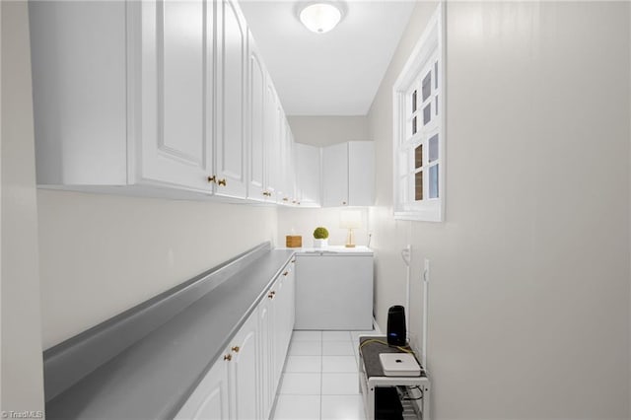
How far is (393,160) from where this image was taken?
2.80 metres

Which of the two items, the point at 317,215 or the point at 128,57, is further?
the point at 317,215

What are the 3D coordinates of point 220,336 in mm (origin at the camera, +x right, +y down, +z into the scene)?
(-327, 436, 1103)

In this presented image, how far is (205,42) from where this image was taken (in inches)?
41.8

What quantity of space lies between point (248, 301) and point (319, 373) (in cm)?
146

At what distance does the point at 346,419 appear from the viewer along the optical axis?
2031 millimetres

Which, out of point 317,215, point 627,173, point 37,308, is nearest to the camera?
point 37,308

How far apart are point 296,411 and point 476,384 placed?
1290mm

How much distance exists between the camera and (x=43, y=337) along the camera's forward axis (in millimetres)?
787

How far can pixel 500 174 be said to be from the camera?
113 centimetres

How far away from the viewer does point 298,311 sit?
11.8ft

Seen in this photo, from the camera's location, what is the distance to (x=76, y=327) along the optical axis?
0.89 meters

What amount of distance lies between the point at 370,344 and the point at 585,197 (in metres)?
1.73

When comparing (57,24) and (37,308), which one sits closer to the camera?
(37,308)

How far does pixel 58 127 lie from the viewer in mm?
672

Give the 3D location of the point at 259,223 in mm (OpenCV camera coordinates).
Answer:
(-582, 139, 3344)

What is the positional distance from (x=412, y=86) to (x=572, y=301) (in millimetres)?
2088

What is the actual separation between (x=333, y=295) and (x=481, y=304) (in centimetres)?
245

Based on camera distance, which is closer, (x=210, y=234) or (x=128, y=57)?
(x=128, y=57)

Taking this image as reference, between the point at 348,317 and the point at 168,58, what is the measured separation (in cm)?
330

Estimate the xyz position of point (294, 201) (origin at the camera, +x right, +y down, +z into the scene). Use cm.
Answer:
(-23, -9, 354)

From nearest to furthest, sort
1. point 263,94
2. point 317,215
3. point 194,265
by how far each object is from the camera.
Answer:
point 194,265 < point 263,94 < point 317,215

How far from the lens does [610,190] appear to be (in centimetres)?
70
